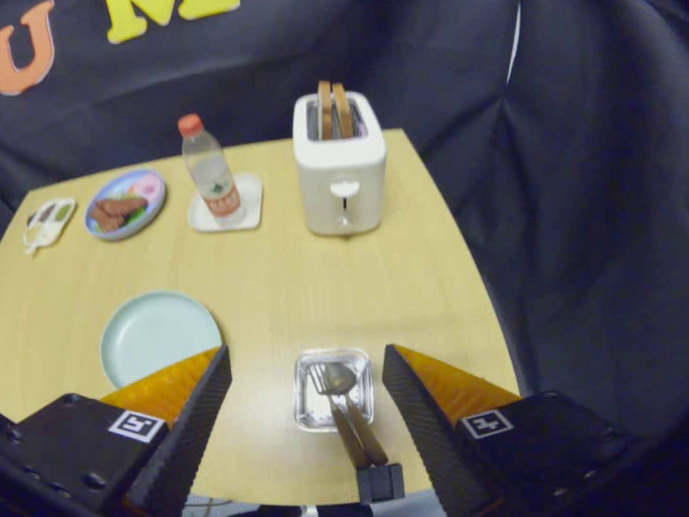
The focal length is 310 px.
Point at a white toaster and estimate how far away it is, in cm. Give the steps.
Location: (341, 164)
Edge pixels: (297, 166), (385, 161)
Size in pixels = √((385 − 297)² + (166 − 161)²) = 88 px
Actual size ≈ 11.0 cm
Distance = focal length × actual size / size in pixels = 310 × 11.0 / 88 = 38.8 cm
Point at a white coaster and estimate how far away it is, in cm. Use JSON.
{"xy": [247, 180], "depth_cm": 59.3}
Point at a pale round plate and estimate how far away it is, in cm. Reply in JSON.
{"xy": [163, 330], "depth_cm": 38.2}
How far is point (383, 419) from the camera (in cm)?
28.6
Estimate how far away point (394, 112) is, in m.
0.744
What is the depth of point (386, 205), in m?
0.525
